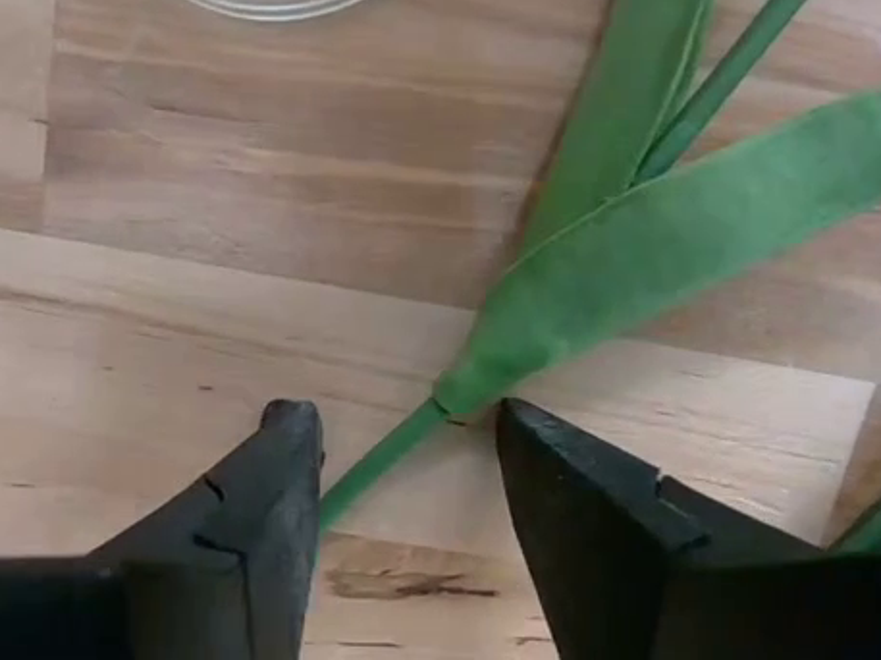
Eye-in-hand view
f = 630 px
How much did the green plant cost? Can't tell from the photo.
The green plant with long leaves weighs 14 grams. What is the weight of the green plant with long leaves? The green plant weighs 14 grams.
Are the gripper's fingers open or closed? Open.
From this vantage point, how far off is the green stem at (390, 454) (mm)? 89 millimetres
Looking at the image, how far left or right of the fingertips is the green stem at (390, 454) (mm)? 7 millimetres to the left
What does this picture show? A green stem with long leaves lies on a wooden surface near two black gripper fingers, with part of a clear curved rim at the top edge.
